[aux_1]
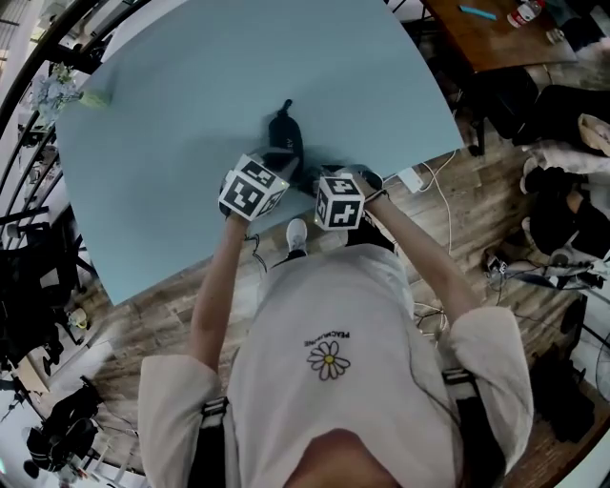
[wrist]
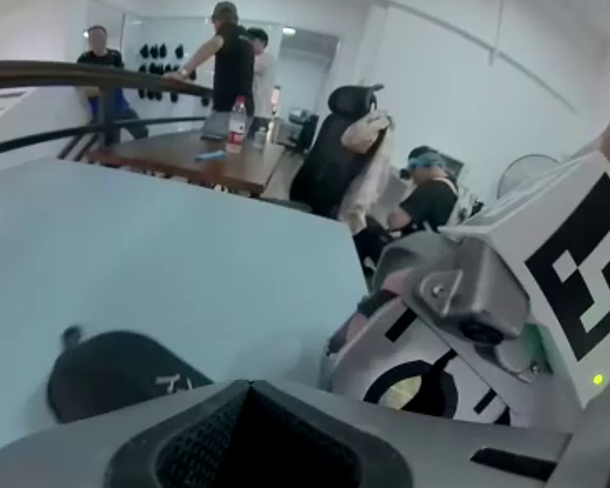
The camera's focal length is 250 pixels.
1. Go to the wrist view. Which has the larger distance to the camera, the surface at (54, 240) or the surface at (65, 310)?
The surface at (54, 240).
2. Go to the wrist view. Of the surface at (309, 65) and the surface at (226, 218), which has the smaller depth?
The surface at (226, 218).
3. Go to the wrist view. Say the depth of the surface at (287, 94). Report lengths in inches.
About 184.4 inches.
